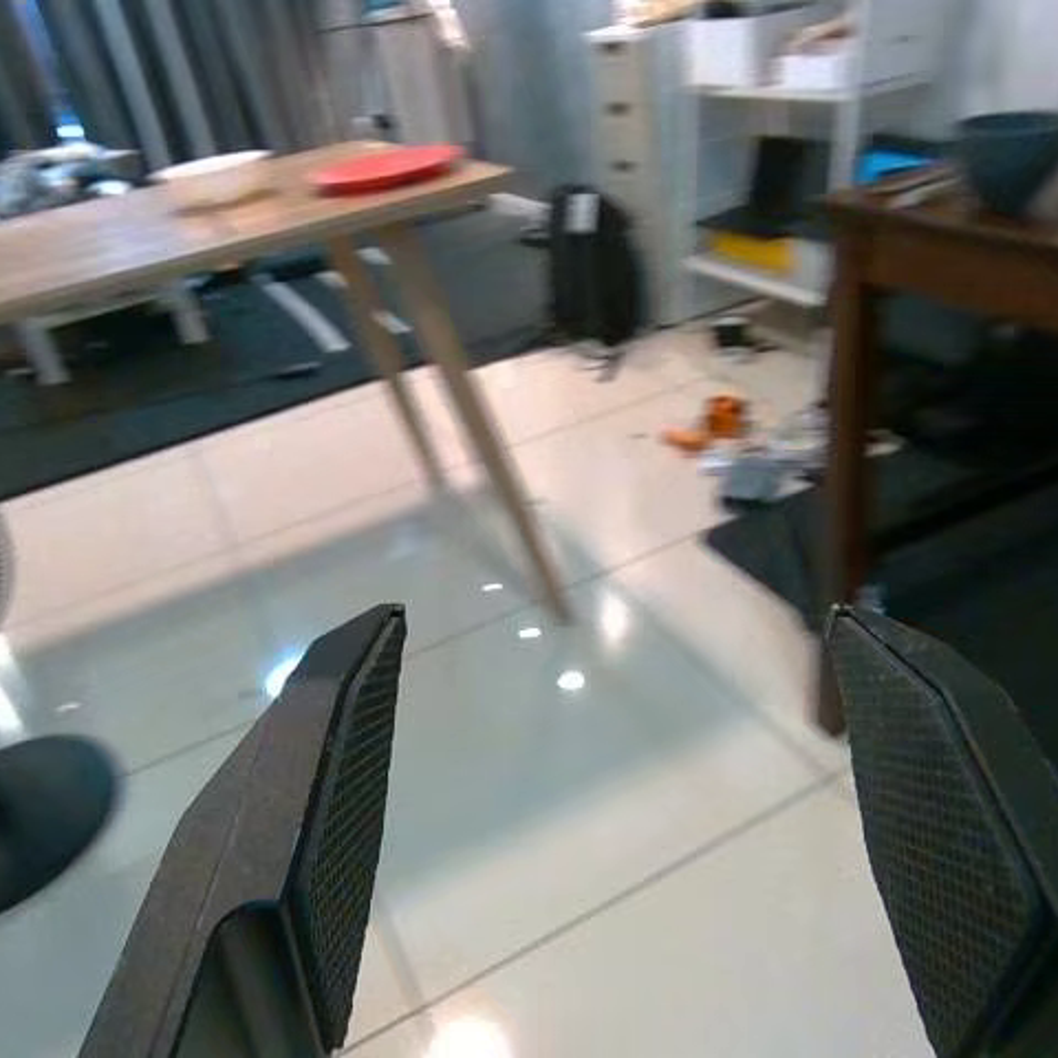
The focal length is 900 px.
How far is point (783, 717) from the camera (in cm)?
112.4
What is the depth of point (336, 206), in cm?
99.6
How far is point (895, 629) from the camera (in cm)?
10.3
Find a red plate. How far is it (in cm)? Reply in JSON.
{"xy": [395, 166], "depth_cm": 104.6}
